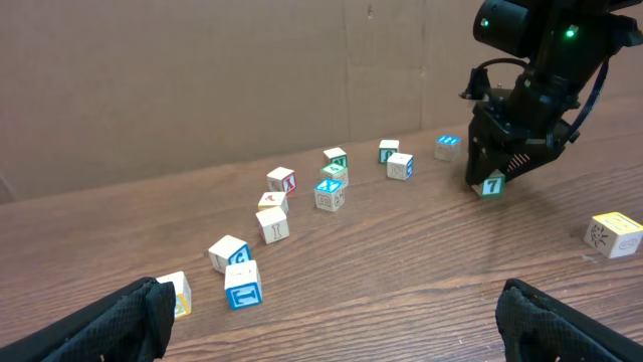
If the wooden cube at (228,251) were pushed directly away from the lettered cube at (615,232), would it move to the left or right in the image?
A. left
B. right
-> A
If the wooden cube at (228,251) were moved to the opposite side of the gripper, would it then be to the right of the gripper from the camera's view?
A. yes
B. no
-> A
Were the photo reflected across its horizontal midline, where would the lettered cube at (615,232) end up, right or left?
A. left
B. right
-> B
